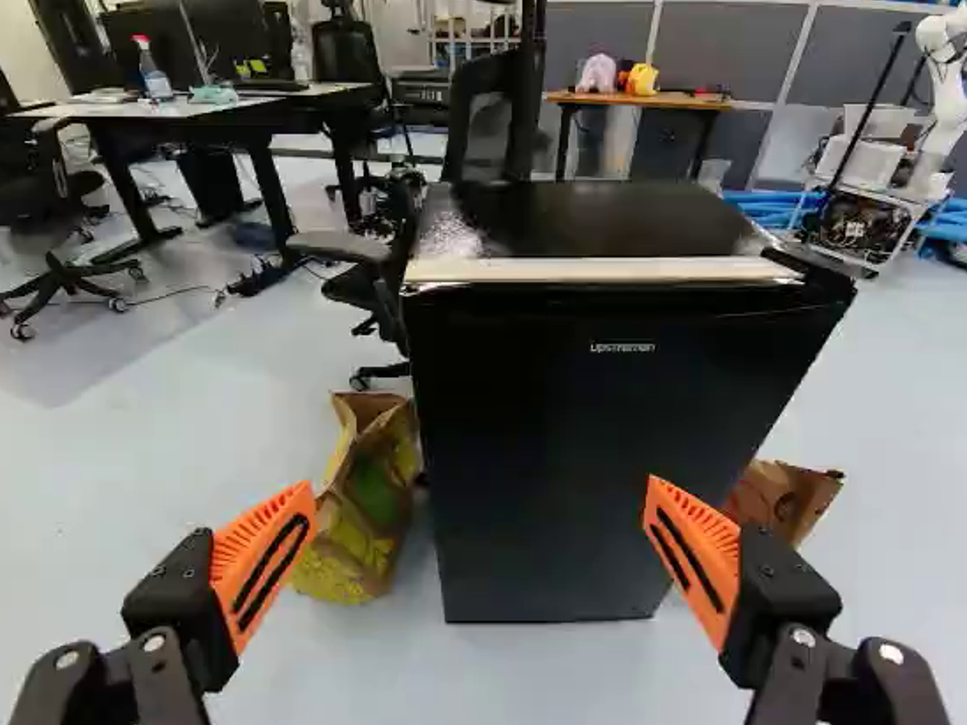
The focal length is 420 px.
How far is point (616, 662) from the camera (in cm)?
85.5
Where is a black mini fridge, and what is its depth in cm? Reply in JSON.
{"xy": [609, 336], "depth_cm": 43.5}
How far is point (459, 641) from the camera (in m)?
0.886
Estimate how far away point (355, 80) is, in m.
2.151
